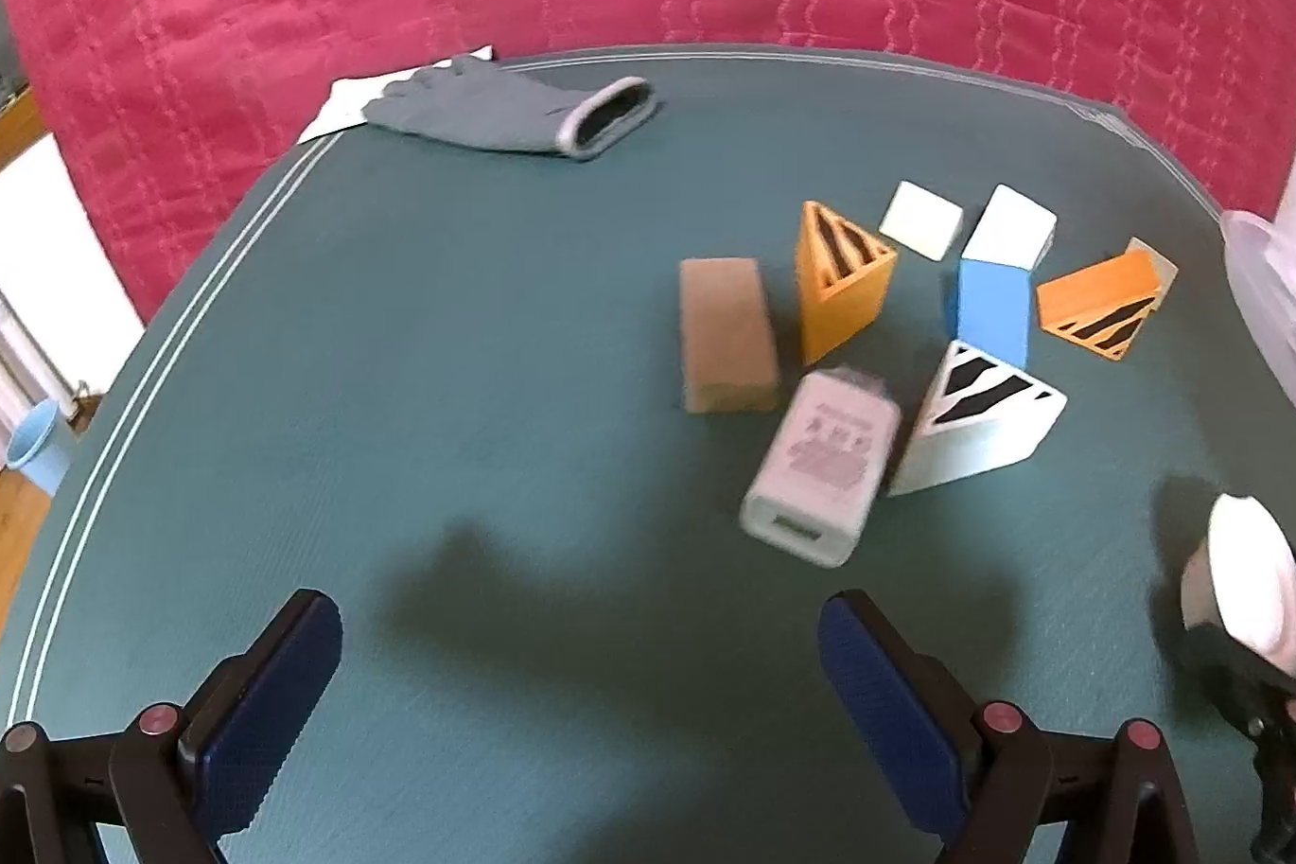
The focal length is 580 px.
Which is nearest the camera out of the grey fabric glove at x=510, y=112 and the white USB charger block at x=822, y=467? Answer: The white USB charger block.
How wide is the brown wooden block at x=725, y=334, so I know how far to open the claw? Answer: 29 millimetres.
Using depth, how far is the white striped wedge at x=978, y=417 from the brown wooden block at x=725, y=334? Answer: 80 millimetres.
Checking: how far is the blue wedge at x=992, y=310 from the white USB charger block at x=822, y=467? Answer: 103 millimetres.
Estimate the true distance between the grey fabric glove at x=510, y=112 and the green cloth-covered table at x=411, y=365. Answer: 185 millimetres.
